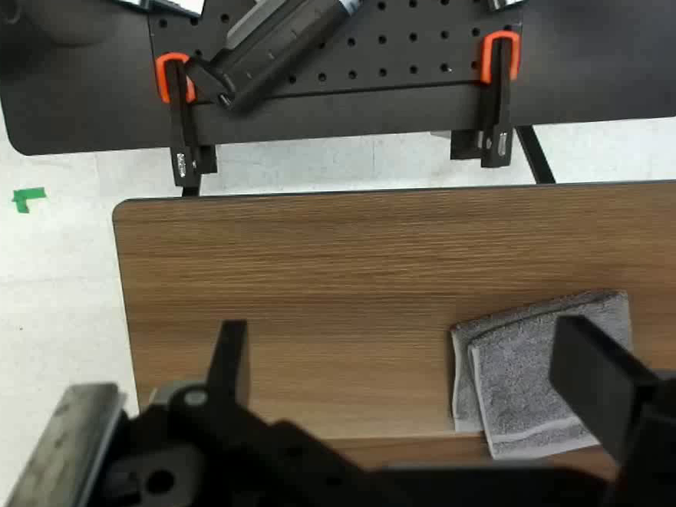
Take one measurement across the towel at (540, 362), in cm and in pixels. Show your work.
Actual span ~ 17.0 cm
Endpoints: (535, 304), (549, 456)
Apparent span = sqrt((549 - 535)**2 + (456 - 304)**2) = 153 px
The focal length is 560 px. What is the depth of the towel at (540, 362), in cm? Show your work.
Depth = focal length * actual span / apparent span = 560 * 17.0 / 153 = 62.2 cm
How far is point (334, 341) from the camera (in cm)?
61.5
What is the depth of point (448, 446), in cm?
65.0
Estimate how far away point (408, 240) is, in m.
0.578
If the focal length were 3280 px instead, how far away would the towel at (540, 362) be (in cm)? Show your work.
Depth = focal length * actual span / apparent span = 3280 * 17.0 / 153 = 364.4 cm
